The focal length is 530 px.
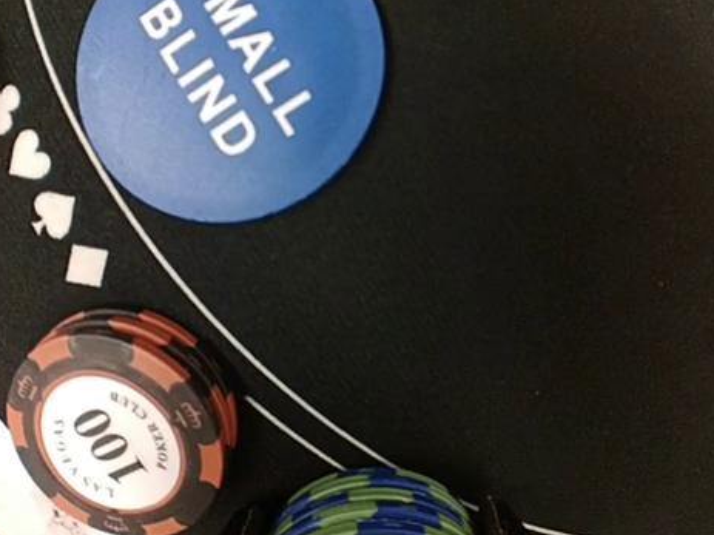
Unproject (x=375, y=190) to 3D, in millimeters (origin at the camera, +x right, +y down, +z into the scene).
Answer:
(3, -12, 82)

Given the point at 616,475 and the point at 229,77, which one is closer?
the point at 229,77

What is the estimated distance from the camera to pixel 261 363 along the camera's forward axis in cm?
8.7

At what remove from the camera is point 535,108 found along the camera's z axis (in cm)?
8.1

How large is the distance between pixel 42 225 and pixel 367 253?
0.183ft

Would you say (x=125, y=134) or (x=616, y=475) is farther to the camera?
(x=616, y=475)

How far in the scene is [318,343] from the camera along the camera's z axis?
8.7cm

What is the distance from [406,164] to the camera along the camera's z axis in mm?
82

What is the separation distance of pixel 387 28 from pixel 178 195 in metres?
0.041

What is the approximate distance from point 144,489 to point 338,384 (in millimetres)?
38

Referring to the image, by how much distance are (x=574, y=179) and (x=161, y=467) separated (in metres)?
0.083

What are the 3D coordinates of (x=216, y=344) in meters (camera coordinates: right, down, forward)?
(-0.023, 0.013, 0.086)

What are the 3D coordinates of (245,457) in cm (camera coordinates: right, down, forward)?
(-2.0, 3.4, 9.0)

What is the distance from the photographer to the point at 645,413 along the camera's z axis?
0.309 ft

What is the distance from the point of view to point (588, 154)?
0.272 ft

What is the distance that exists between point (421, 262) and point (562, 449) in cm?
4.8

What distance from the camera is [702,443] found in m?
0.097

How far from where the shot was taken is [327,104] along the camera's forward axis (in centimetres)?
7.6

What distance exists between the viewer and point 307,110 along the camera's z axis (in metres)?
0.076
